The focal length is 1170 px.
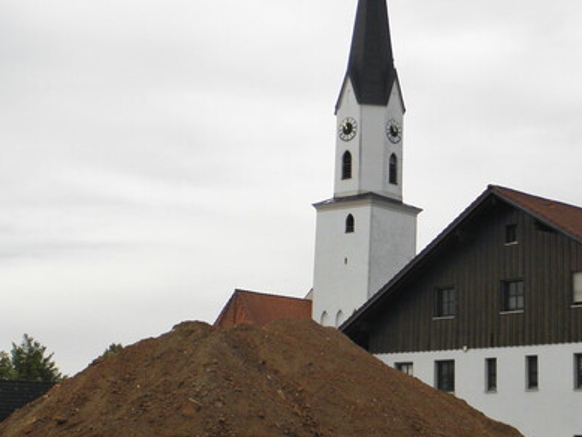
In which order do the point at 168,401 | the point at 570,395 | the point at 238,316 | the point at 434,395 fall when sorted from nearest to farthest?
1. the point at 168,401
2. the point at 434,395
3. the point at 570,395
4. the point at 238,316

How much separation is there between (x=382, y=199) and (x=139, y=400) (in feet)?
207

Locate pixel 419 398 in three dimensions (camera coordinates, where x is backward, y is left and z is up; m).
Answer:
(-17.93, -1.98, -2.77)

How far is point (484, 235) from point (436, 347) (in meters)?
4.36

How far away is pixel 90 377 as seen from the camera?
55.9 feet

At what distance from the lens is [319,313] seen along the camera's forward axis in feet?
254

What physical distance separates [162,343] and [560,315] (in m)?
22.3

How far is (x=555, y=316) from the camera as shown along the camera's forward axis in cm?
3725

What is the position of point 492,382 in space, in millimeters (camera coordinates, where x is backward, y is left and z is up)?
(-38945, -6765, -5484)

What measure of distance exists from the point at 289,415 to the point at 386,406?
1.88 metres

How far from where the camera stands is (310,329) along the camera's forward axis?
19080 millimetres

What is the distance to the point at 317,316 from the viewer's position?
77.1m

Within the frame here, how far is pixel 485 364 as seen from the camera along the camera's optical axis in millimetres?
39185

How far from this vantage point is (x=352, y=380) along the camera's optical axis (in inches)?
679

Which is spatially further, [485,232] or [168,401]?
[485,232]

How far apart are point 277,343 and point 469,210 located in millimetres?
22399

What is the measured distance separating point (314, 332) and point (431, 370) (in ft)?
74.6

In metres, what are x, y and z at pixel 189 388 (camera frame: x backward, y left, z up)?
(-15.74, 1.35, -2.27)

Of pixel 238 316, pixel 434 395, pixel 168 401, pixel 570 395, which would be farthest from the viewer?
pixel 238 316

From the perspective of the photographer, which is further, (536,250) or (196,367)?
(536,250)

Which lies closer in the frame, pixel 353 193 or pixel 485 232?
pixel 485 232

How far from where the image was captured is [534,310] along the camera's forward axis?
37927mm

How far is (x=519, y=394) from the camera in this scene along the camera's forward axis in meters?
37.7
